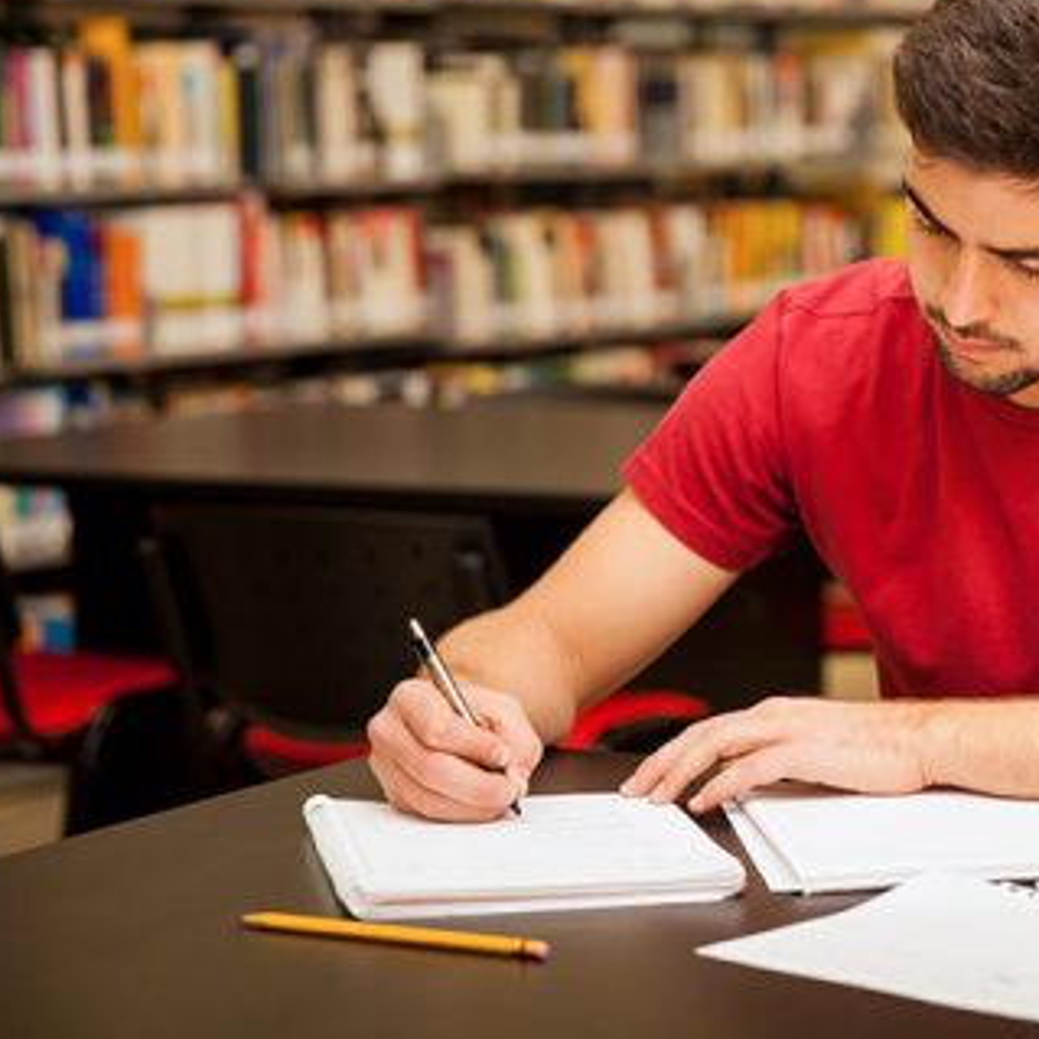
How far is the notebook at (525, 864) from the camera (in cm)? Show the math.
Edges: (316, 856), (737, 859)
Actual size across the view ≈ 19.4 cm
Apparent size = √((737 − 316)² + (859 − 856)²) = 421 px
Focal length ≈ 3810 px
Distance = focal length × actual size ÷ apparent size = 3810 × 19.4 ÷ 421 = 175.6 cm
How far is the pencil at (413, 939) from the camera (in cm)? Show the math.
Edges: (240, 918), (550, 951)
Actual size across the view ≈ 13.6 cm
Apparent size = √((550 − 240)² + (951 − 918)²) = 312 px
Distance = focal length × actual size ÷ apparent size = 3810 × 13.6 ÷ 312 = 166.1 cm
